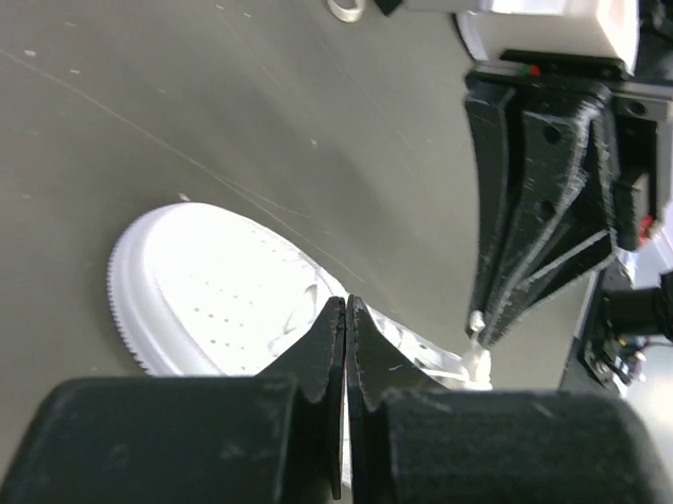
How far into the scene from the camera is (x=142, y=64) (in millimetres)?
258

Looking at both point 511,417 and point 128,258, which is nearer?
point 511,417

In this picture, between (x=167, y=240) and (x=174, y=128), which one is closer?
(x=167, y=240)

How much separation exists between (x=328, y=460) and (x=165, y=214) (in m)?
0.171

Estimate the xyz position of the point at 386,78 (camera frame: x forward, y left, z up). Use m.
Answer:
(0.390, -0.047, 0.164)

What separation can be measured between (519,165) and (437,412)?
165 mm

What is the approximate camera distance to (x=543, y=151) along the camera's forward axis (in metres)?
0.155

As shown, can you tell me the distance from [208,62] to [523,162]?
22.1 centimetres

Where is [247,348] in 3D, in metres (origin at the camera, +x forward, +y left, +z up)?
(0.200, 0.043, -0.046)

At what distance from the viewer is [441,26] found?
464 millimetres

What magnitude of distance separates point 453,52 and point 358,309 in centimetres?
43.6

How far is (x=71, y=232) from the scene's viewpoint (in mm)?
219

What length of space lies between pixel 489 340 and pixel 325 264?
0.451 feet

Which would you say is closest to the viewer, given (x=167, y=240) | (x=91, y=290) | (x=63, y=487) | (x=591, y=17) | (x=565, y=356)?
(x=63, y=487)

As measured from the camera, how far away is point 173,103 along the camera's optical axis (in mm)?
265

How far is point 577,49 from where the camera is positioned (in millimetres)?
145

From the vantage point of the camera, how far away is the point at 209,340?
199mm

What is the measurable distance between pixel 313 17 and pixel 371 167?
13.6 centimetres

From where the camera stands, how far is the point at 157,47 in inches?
10.48

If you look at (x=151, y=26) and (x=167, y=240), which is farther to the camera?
(x=151, y=26)

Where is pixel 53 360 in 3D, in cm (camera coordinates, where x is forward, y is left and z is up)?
(20.3, 13.8, -5.3)

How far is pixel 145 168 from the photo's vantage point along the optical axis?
0.247m

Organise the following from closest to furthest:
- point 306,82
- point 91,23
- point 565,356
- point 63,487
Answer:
point 63,487 < point 91,23 < point 306,82 < point 565,356
